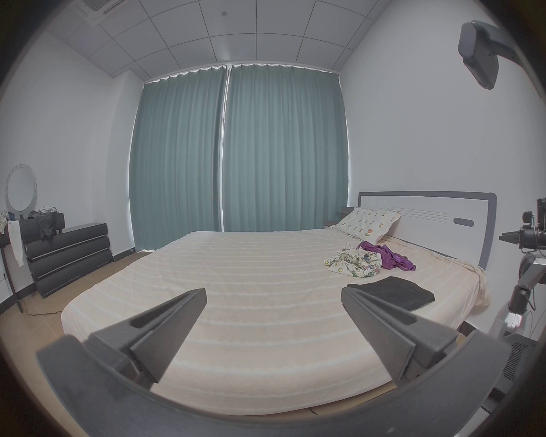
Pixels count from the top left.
**Question:** please estimate depth for the surface at (199, 183)
A rough figure will do. Reply in plain English.
**Answer:** Seen from the camera, the surface at (199, 183) lies at a depth of 181cm.

**Question:** Compute the depth of the surface at (328, 185) in camera coordinates. A rough figure will do. Reply in plain English.
**Answer:** The surface at (328, 185) appears at a camera distance of 199cm.

**Question:** How far is the surface at (190, 267) from where the picture was taken? A rough figure will do. Reply in plain English.
**Answer:** In this image, the depth of the surface at (190, 267) is roughly 71cm.

**Question:** depth of the surface at (281, 311)
A rough figure will do. Reply in plain English.
**Answer:** From where the picture was taken, the surface at (281, 311) is about 44cm away.

**Question:** Is the surface at (281, 344) more than 55cm from where the picture was taken? Reply YES or NO.
**Answer:** NO

**Question:** how far away is the surface at (333, 124) from the surface at (303, 345)
A rough figure will do. Reply in plain English.
**Answer:** The straight-line distance between the surface at (303, 345) and the surface at (333, 124) is 243cm.

